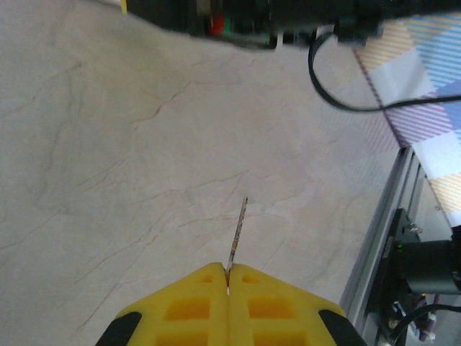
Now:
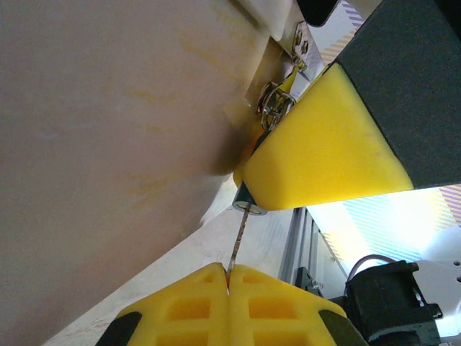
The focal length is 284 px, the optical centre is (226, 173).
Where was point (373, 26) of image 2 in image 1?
out of view
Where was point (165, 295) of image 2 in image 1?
on the gripper
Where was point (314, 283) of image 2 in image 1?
[413, 226]
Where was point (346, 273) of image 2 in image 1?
[451, 224]
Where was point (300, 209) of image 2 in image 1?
[406, 151]
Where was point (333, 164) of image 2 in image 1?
out of view
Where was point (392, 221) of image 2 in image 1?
out of view
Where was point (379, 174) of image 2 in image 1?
out of view
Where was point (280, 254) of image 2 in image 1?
[379, 193]
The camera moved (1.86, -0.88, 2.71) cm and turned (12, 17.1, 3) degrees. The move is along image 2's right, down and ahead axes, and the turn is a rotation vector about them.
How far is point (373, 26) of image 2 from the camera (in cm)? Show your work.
In image 1: out of view, so can't triangulate
Depth by eye ≈ 7.0 cm
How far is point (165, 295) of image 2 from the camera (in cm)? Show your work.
In image 1: it moves with the camera, so can't triangulate
Depth by eye ≈ 7.1 cm
